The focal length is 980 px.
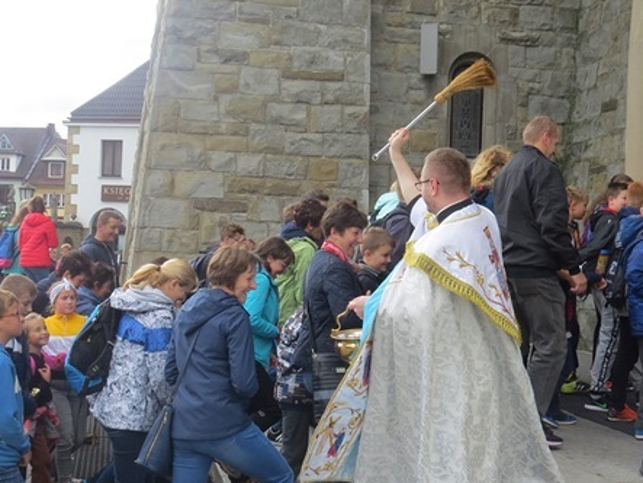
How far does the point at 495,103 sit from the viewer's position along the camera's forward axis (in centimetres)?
1197

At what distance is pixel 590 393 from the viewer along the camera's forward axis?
758 centimetres

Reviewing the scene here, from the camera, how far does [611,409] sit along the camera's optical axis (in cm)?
663

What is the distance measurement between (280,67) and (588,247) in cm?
517

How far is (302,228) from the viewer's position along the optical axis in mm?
6897

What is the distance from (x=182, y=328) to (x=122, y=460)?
1.00 metres

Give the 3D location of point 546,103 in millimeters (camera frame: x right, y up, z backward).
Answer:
(2751, 1689, -12061)

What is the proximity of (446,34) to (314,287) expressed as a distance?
741 cm

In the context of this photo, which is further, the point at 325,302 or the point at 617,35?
the point at 617,35

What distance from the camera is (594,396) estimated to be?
7395mm

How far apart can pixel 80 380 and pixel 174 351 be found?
841mm

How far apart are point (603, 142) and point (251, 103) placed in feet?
13.3

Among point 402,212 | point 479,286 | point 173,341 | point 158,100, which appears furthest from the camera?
point 158,100

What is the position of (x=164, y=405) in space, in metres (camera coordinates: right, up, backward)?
(-0.77, -0.80, -4.80)

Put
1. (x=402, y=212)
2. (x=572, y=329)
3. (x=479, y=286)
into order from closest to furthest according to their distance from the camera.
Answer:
(x=479, y=286) → (x=402, y=212) → (x=572, y=329)

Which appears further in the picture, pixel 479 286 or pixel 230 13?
pixel 230 13

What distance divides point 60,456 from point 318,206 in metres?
2.48

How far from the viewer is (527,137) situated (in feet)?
18.0

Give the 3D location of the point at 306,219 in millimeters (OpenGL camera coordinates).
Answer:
(-101, 151, -6791)

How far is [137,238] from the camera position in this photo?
35.7 feet

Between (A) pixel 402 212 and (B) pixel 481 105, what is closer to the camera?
(A) pixel 402 212

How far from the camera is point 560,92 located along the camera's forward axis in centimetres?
1211

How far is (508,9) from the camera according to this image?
11968mm
